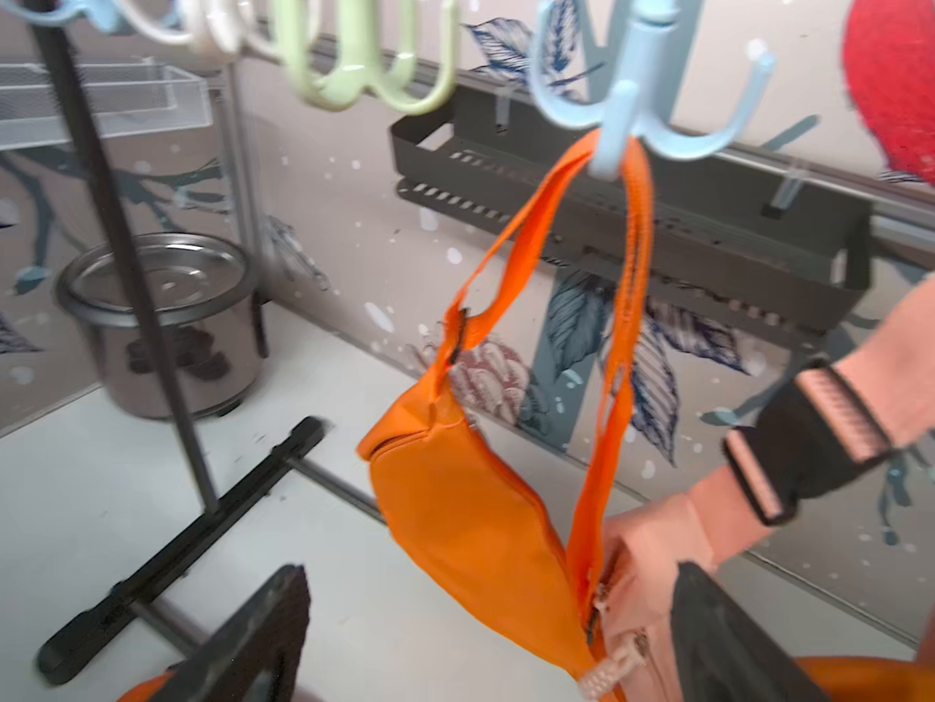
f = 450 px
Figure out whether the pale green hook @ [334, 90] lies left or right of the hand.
left
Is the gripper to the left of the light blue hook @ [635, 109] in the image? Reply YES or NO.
YES
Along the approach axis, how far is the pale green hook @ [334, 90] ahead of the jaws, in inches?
5.1 inches
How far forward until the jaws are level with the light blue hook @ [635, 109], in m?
0.101 metres
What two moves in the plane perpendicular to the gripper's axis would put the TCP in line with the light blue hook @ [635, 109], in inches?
right by 1.9 inches, then up by 3.3 inches
